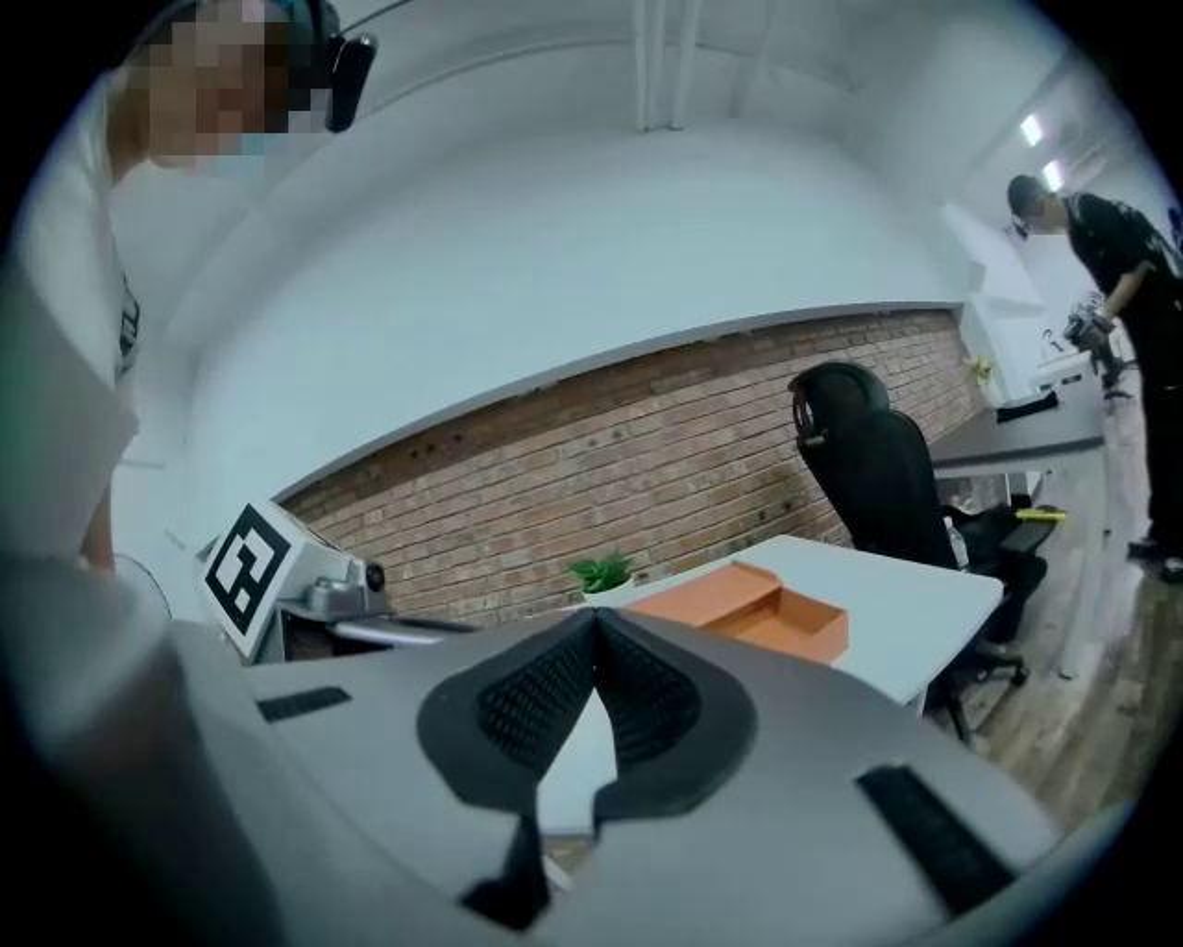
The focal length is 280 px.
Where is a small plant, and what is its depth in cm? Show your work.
Location: (605, 574)
Opposite edges: (581, 579), (631, 566)
Apparent size = √((631 - 581)² + (579 - 566)²) = 52 px
True size ≈ 10.6 cm
Depth = focal length · true size / apparent size = 280 · 10.6 / 52 = 57.1 cm
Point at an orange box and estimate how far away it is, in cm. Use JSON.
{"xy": [742, 603], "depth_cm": 35.0}
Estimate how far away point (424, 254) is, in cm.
86.7
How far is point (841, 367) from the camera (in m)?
0.472
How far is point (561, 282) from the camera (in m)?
0.833
